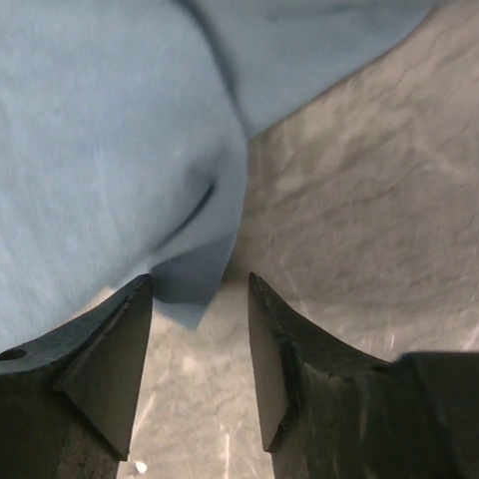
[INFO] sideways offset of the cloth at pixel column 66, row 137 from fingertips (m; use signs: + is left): 0.045
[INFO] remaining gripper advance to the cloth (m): 0.031
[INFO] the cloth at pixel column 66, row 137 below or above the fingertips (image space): above
